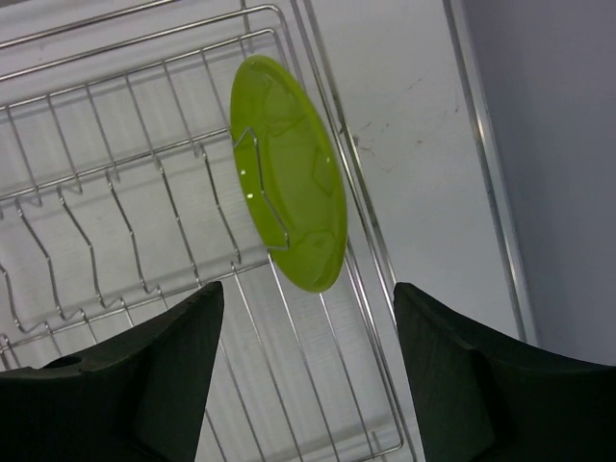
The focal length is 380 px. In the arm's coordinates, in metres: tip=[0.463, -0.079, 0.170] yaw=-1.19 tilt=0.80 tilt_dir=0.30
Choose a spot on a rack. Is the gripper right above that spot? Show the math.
Rack: at (122, 192)
Spot straight below the gripper: (296, 263)
Error right in the picture ≈ -0.137 m
Error up in the picture ≈ 0.051 m
Picture right, in the arm's axes = (cos(yaw), sin(yaw)) = (cos(-1.19), sin(-1.19)) = (0.372, -0.928)
Picture up, in the arm's axes = (-sin(yaw), cos(yaw)) = (0.928, 0.372)
Move = error right × picture right + error up × picture up = -0.137 × (0.372, -0.928) + 0.051 × (0.928, 0.372) = (-0.004, 0.146) m
New position = tip + move = (0.463, -0.079) + (-0.004, 0.146) = (0.459, 0.067) m
Length of the move = √((-0.004)² + 0.146²) = 0.146 m
Lined up (within 0.02 m)? 0.146 ≥ 0.02, so no
